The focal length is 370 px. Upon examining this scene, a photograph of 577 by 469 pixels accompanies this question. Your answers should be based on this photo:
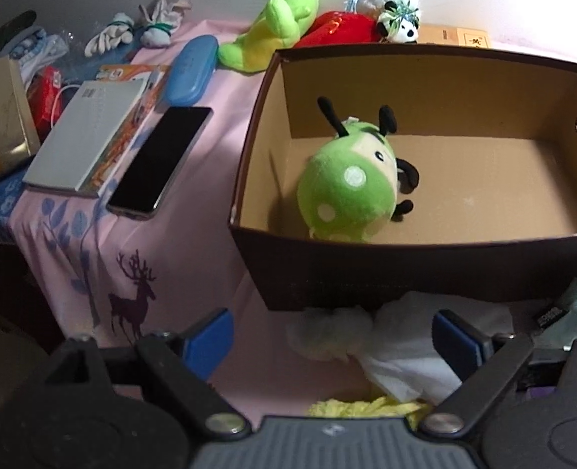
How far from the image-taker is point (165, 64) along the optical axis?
564 millimetres

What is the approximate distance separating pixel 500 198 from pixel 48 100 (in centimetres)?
71.2

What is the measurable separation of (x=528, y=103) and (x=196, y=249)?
1.238ft

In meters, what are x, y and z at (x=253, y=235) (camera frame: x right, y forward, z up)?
(-0.019, 0.198, -0.001)

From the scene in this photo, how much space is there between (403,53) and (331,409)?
0.30m

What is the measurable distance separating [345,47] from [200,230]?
224 mm

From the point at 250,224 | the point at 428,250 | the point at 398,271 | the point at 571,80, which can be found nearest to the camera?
the point at 428,250

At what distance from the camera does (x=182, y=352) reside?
0.342ft

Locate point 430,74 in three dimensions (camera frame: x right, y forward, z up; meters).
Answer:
(0.134, 0.318, 0.155)

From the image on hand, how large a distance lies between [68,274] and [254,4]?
0.55 meters

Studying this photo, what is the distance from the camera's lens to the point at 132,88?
52.3cm

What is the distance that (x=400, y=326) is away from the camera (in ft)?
0.71

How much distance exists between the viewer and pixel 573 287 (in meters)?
0.19

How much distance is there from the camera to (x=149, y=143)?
44.6 cm

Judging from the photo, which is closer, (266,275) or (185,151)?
(266,275)

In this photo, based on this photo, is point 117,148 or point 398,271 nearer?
point 398,271

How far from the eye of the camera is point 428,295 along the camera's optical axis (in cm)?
21.9

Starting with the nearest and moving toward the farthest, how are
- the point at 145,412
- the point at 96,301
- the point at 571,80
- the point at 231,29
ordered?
the point at 145,412 → the point at 571,80 → the point at 96,301 → the point at 231,29

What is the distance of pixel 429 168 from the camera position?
351mm

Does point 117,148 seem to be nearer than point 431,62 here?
No

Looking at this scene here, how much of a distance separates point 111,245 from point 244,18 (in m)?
0.50

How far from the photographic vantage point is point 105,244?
0.39 meters

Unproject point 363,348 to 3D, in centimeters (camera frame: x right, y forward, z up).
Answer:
(4.5, 21.9, -7.0)
